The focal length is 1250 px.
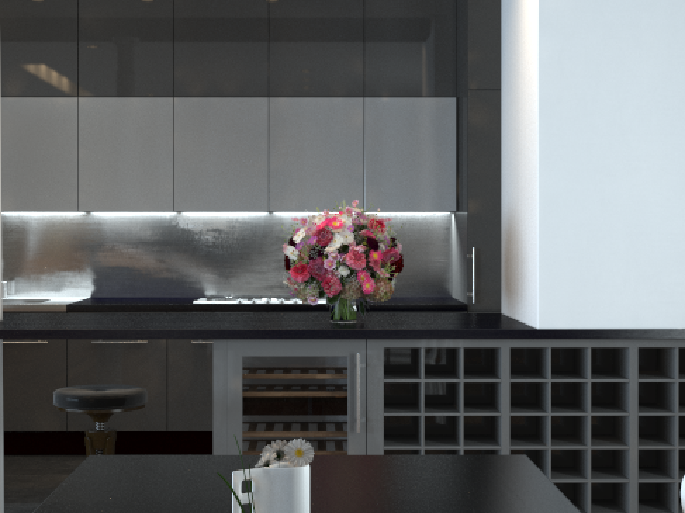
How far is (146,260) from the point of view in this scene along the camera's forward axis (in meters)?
8.19

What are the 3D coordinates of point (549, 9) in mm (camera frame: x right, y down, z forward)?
(857, -1028, 5174)

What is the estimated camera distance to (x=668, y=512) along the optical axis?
17.4 feet

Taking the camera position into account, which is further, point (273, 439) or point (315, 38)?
point (315, 38)

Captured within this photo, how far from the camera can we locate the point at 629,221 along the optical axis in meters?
5.20

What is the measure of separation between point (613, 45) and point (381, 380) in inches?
66.7

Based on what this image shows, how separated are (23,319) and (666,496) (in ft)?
9.73

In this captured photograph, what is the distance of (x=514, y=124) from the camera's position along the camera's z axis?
19.0 ft

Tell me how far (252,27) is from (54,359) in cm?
239

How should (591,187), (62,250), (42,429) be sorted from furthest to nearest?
1. (62,250)
2. (42,429)
3. (591,187)

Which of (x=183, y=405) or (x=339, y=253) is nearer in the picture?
(x=339, y=253)

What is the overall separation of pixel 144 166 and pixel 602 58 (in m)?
3.52

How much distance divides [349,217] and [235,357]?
2.62 feet

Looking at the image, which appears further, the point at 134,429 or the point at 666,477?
the point at 134,429

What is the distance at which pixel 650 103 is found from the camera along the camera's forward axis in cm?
519

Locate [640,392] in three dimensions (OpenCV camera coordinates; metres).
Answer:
(1.32, 0.60, 5.56)

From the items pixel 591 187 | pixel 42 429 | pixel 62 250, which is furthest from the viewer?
pixel 62 250

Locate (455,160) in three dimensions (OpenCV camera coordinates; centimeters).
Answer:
(71, -60, 786)

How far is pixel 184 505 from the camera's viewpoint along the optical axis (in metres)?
2.79

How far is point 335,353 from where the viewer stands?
5222mm

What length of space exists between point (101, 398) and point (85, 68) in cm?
340

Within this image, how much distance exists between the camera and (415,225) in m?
8.23

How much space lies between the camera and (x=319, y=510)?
274 centimetres
